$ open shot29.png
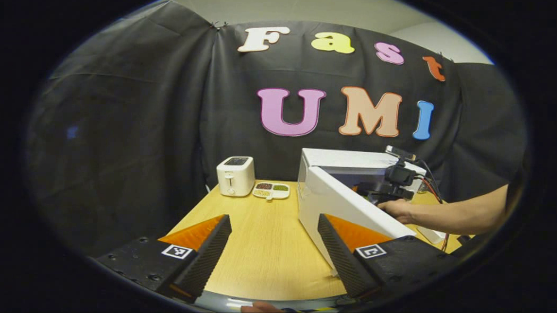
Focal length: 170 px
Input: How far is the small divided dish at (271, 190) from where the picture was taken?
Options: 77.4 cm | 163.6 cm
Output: 77.4 cm
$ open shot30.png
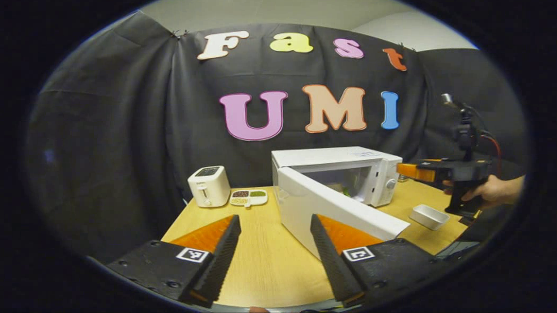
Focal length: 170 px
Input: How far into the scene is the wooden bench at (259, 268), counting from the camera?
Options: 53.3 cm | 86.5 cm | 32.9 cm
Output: 32.9 cm
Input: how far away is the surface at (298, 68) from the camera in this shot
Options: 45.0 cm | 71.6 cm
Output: 71.6 cm
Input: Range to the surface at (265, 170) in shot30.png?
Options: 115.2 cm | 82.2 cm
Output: 82.2 cm
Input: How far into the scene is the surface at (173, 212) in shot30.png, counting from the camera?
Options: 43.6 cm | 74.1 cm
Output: 74.1 cm
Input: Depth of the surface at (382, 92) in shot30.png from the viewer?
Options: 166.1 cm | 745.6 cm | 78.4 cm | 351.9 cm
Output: 78.4 cm
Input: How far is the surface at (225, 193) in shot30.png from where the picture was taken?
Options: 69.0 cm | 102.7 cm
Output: 69.0 cm
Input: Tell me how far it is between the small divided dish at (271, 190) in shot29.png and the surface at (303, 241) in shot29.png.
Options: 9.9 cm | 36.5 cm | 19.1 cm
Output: 36.5 cm
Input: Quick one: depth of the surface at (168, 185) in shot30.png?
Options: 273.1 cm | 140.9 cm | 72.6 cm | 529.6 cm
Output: 72.6 cm
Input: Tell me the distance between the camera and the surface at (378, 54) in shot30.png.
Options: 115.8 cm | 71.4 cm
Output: 71.4 cm
